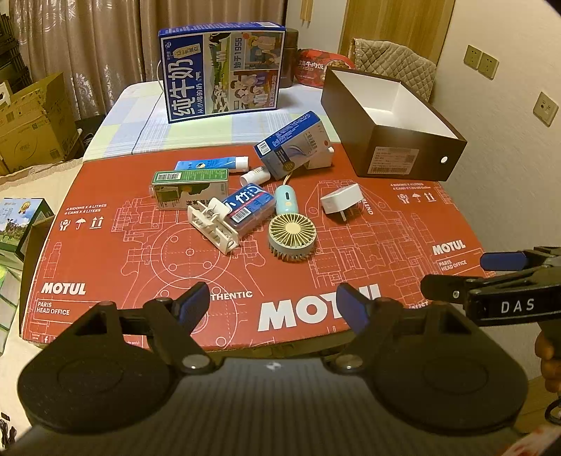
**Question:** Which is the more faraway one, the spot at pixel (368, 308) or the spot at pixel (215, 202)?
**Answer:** spot at pixel (215, 202)

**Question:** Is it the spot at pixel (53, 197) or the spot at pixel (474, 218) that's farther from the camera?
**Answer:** spot at pixel (474, 218)

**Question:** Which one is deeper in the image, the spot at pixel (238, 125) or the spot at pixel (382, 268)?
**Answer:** spot at pixel (238, 125)

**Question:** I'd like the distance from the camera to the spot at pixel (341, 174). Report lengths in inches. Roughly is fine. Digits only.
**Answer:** 19

